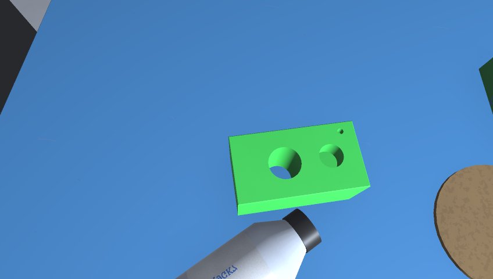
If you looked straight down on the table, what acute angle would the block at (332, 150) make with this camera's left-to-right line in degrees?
Roughly 8°.

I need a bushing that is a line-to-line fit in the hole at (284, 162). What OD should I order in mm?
Roughly 24 millimetres.

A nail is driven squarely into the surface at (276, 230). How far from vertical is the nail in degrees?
Roughly 42°.

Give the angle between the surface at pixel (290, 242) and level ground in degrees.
Roughly 29°.

